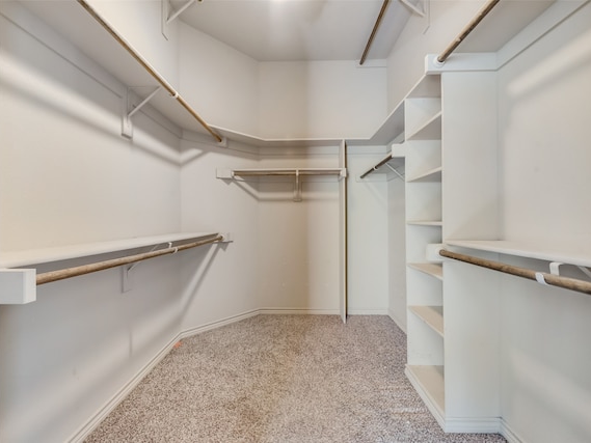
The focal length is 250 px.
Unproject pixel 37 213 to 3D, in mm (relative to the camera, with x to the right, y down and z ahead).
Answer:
(-1095, -36, 1057)

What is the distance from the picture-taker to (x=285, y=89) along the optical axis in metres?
2.83

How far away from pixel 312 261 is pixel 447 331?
1660 millimetres

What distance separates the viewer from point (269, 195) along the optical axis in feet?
9.31

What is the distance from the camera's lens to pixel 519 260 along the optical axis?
3.67 feet

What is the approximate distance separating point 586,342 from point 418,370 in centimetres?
100

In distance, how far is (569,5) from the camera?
92cm

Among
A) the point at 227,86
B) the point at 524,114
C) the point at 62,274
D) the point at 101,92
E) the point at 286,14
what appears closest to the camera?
the point at 62,274

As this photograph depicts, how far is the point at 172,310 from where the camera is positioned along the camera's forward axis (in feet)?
7.05

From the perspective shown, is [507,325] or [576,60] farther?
[507,325]

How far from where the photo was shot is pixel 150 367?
1.80 meters

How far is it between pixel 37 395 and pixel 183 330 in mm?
1285

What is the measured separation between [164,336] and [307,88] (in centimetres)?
284

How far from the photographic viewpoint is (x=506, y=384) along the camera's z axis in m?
1.25

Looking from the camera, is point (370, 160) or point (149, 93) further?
point (370, 160)

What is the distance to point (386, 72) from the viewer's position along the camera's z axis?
2.76 meters

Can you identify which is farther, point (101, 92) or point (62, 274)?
point (101, 92)

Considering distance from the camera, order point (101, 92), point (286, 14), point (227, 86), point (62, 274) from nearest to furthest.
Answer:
point (62, 274) < point (101, 92) < point (286, 14) < point (227, 86)

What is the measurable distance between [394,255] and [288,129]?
1.82 meters

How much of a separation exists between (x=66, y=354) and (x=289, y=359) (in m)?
1.35

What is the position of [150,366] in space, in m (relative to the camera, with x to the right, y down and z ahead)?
(-1.05, 1.05, 1.80)

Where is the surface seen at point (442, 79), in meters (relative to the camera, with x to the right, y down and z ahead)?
(0.76, -0.74, 1.29)

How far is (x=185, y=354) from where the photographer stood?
202 cm
